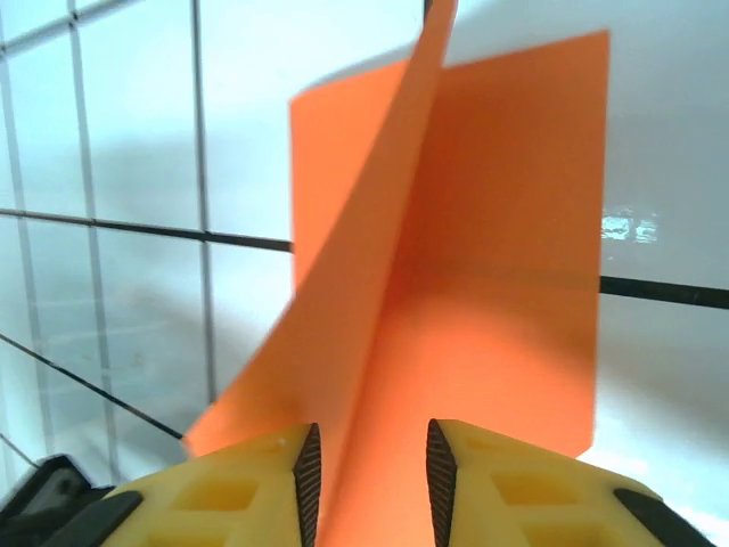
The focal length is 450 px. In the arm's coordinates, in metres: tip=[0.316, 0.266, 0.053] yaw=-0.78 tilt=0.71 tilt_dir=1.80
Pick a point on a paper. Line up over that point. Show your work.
Paper: pixel (456, 285)
Where the gripper would land: (459, 386)
Offset right in the image: about 0.000 m
Offset up in the image: about 0.028 m
Image right, in the arm's axes = (cos(yaw), sin(yaw)) = (cos(-0.78), sin(-0.78)) = (0.711, -0.703)
Image up, in the arm's axes = (-sin(yaw), cos(yaw)) = (0.703, 0.711)
Move = offset right * image right + offset up * image up = 0.000 * (0.711, -0.703) + 0.028 * (0.703, 0.711) = (0.020, 0.020) m
New position = tip + move = (0.316, 0.266) + (0.020, 0.020) = (0.336, 0.286) m
Length of the move = sqrt(0.020^2 + 0.020^2) = 0.028 m
Lined up to begin with (within 0.02 m)? 0.028 >= 0.02, so no
